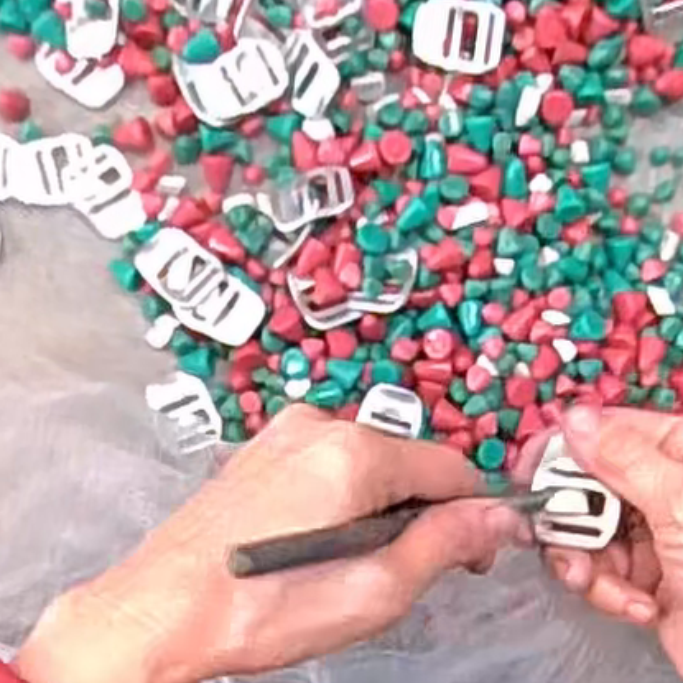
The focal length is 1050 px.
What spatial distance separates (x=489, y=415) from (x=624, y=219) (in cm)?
11.5

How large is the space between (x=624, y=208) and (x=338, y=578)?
11.15 inches

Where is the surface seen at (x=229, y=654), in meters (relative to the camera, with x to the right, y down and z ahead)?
(-0.031, 0.087, 0.284)

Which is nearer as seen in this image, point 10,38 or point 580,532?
point 580,532

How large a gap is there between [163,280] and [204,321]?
2.6cm

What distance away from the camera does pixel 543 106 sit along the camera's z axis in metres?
0.49

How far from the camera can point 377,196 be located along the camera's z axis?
0.50 meters

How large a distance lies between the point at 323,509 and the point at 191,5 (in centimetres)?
29.8

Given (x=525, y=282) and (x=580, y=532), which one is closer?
(x=580, y=532)

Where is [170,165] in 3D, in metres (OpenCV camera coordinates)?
(-0.079, -0.080, 0.514)

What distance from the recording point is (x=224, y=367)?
1.662 feet

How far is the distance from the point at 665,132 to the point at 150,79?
242 mm

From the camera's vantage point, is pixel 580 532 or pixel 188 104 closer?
pixel 580 532

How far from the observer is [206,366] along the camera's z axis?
1.650ft

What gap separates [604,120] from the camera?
50.5cm

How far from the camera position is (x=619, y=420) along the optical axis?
336 millimetres

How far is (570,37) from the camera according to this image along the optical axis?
1.601 ft

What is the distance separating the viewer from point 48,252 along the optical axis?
510mm

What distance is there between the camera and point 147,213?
509mm

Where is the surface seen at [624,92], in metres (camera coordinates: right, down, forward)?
(0.134, -0.115, 0.504)

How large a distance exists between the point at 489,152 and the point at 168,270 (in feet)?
0.52
